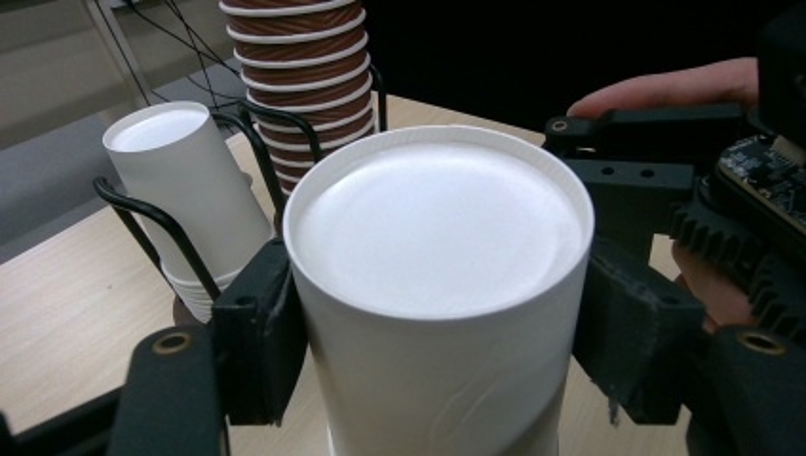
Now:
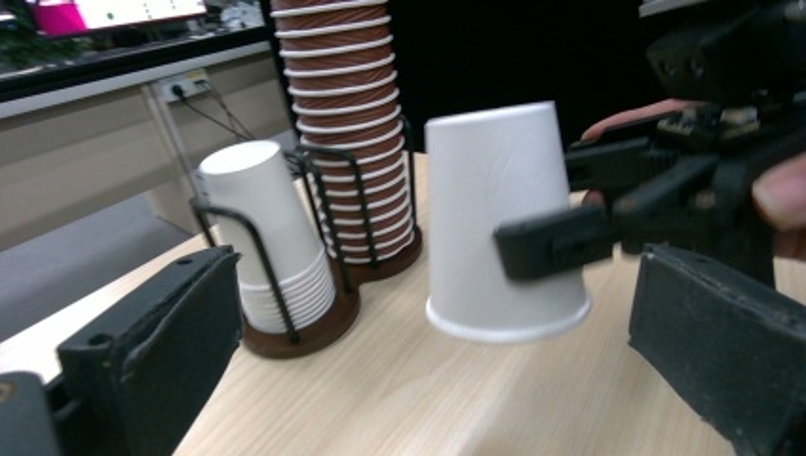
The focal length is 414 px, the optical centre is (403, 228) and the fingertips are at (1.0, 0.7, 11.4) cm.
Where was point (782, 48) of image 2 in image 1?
out of view
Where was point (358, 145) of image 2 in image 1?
[315, 107]
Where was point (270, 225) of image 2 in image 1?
[200, 214]
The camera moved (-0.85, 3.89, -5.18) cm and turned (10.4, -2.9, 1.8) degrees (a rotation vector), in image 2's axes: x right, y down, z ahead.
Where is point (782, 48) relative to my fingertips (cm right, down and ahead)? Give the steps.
Match in image 1: out of view, so can't triangulate
Depth ~ 15.2 cm
Right of the camera = (x - centre x) * depth / focal length = (782 - 403) * 15.2 / 414 = 13.9 cm
Down from the camera = (y - centre y) * depth / focal length = (48 - 228) * 15.2 / 414 = -6.6 cm
Offset = (right, down, depth) - fingertips = (13.9, -6.6, 15.2) - (1.0, 0.7, 11.4) = (12.9, -7.3, 3.8) cm
Between the fingers? no
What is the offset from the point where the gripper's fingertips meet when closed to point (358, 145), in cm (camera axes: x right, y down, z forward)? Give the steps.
Match in image 1: (315, 107)
Lens distortion: small
With the camera's turn undone = (315, 107) rotated by (-10.4, 2.9, -1.8) degrees = (337, 188)
Parallax in y = 188 - 145 = 43 px
Pixels from centre = 188 - 228 = -40 px
Depth = (focal length * move down - pixels from centre * move ahead) / parallax = (414 * 3.89 - (-40) * (-5.18)) / 43 = (1610.46 - 207.2) / 43 = 1403.26 / 43 = 32.6 cm
Right of the camera = (x - centre x) * depth / focal length = (358 - 403) * 32.6 / 414 = -3.5 cm
Down from the camera = (y - centre y) * depth / focal length = (145 - 228) * 32.6 / 414 = -6.5 cm
Offset = (right, down, depth) - fingertips = (-3.5, -6.5, 32.6) - (1.0, 0.7, 11.4) = (-4.5, -7.2, 21.2) cm
Between the fingers? no
